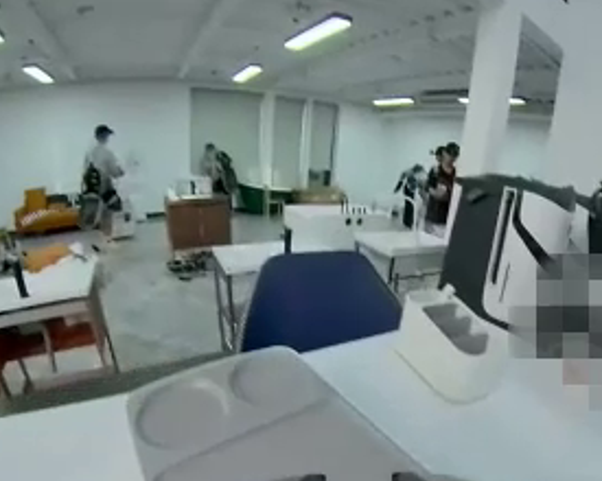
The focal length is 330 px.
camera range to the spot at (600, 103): 198 cm
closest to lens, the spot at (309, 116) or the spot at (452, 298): the spot at (452, 298)
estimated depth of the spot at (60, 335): 154 cm
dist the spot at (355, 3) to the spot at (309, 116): 271 cm
